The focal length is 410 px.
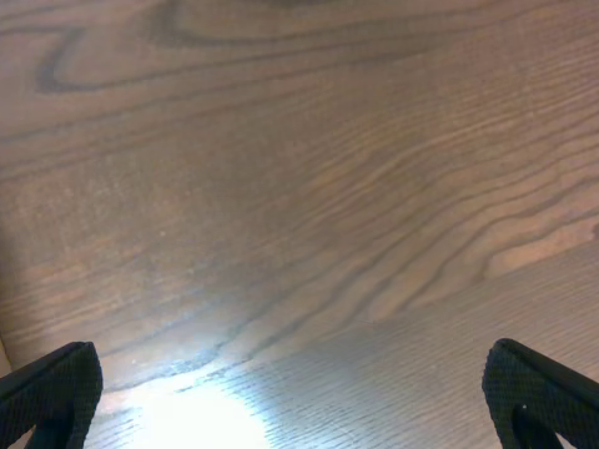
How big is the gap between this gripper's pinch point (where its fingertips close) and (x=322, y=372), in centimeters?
24.2

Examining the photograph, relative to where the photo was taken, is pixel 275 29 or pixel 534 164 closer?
pixel 275 29

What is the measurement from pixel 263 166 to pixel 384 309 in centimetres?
14.8

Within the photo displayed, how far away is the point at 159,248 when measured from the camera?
306mm

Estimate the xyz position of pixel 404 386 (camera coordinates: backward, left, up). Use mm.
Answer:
(-328, -85, -130)

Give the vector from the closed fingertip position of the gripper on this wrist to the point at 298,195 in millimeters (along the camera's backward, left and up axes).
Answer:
(-221, -2, 57)

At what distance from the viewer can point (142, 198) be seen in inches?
11.97

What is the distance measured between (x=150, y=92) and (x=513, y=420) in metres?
0.30

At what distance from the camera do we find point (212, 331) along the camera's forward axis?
312 millimetres

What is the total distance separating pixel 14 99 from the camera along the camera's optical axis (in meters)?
0.29

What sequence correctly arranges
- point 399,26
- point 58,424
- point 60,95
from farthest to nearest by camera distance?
point 399,26
point 60,95
point 58,424

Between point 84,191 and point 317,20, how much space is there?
0.727 feet

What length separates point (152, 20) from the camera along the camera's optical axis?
0.30 m

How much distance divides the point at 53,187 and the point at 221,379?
0.19 m

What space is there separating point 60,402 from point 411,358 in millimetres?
293

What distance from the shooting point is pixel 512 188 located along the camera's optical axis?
333mm

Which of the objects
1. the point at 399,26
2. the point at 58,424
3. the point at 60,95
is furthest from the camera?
the point at 399,26

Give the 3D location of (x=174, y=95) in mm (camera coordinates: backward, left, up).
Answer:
(-304, 95, 98)

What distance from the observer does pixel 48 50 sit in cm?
29.4

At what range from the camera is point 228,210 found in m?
0.31

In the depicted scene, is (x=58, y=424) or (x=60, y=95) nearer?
(x=58, y=424)

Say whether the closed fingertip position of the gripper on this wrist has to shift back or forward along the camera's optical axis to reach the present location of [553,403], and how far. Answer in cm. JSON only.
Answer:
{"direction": "back", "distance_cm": 2.3}

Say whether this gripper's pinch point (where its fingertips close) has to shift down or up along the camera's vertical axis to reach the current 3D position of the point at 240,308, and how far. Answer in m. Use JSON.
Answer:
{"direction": "down", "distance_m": 0.031}

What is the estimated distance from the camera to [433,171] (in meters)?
0.33

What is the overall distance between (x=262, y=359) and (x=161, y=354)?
0.08 meters

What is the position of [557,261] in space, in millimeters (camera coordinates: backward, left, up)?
(-338, -213, -31)

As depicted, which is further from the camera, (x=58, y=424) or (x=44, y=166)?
(x=44, y=166)
